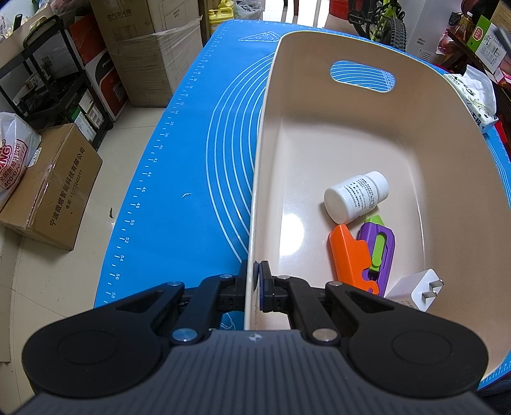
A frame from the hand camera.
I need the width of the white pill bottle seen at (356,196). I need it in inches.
1.4 in
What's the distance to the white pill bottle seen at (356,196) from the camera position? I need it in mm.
197 mm
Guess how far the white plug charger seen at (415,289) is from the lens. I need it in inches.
6.1 in
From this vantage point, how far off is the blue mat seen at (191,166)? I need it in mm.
252 mm
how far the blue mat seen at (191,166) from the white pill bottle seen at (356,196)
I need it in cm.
17.3 cm
